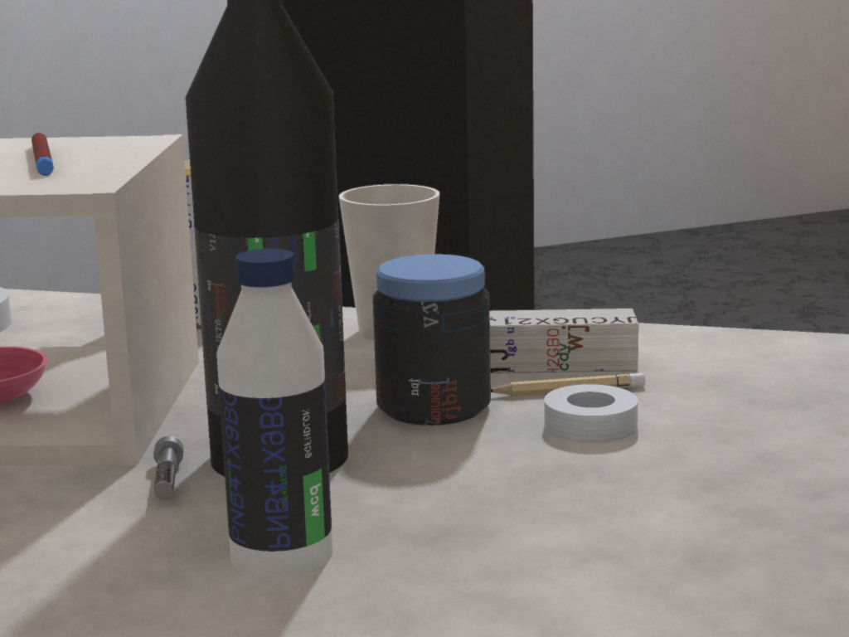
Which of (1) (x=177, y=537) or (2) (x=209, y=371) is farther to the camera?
(2) (x=209, y=371)

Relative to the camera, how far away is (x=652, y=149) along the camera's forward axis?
14.904 ft

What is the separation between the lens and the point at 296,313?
0.781 metres

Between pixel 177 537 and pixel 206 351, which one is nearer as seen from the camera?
pixel 177 537

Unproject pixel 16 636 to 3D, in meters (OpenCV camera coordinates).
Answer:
(-0.202, 0.157, 0.747)

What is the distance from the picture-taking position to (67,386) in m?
1.073

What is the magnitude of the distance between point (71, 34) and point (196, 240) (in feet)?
10.116

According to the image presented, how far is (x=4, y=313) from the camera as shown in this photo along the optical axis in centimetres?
125.9

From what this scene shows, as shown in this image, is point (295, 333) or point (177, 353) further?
point (177, 353)

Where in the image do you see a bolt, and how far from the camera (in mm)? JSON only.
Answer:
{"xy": [167, 465], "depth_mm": 919}

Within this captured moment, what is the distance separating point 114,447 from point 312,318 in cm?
16.3

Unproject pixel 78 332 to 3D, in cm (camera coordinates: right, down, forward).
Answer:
(-28.6, 1.1, 124.8)

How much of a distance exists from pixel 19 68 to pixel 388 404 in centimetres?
302.7

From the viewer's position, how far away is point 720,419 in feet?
3.328

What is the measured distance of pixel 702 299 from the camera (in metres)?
3.899

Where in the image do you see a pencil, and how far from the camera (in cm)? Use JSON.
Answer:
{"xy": [564, 382], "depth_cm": 106.9}

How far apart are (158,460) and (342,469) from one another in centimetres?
11.3

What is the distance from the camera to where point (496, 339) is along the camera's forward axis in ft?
3.645

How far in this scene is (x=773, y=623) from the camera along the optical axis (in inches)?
29.15
